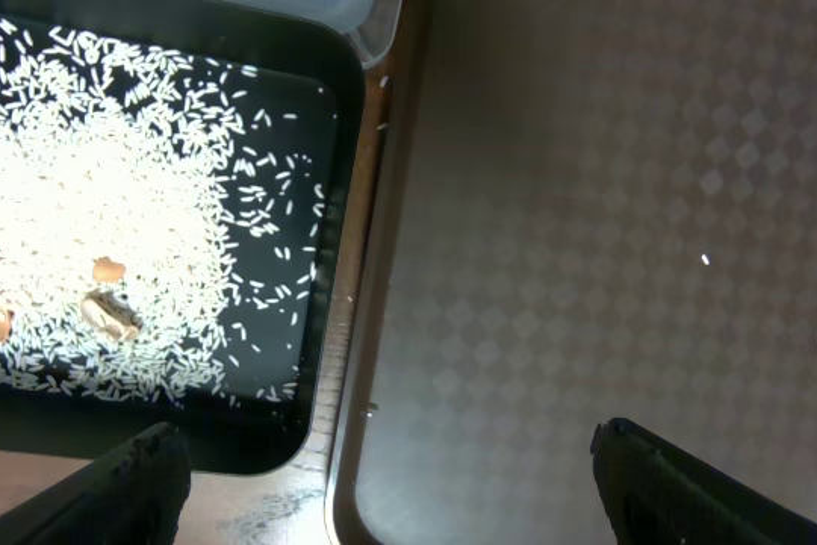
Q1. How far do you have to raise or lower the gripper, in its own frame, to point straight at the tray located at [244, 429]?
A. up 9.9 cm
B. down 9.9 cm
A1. B

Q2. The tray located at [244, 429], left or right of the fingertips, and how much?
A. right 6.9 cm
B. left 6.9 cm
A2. B

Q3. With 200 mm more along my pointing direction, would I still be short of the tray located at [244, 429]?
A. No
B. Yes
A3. A

